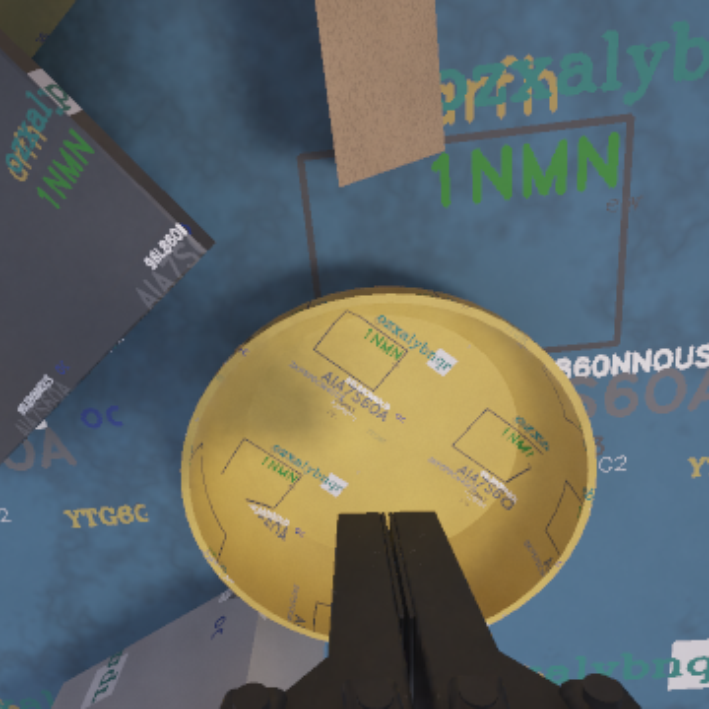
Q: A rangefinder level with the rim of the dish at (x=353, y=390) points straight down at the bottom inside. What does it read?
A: About 26 millimetres.
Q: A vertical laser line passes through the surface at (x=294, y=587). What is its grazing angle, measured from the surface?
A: About 18°.
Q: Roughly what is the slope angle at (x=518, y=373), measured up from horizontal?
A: About 50°.
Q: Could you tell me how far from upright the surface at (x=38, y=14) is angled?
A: About 0°.
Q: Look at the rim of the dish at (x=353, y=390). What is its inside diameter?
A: About 106 millimetres.
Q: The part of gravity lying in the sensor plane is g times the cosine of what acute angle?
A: About 69°.
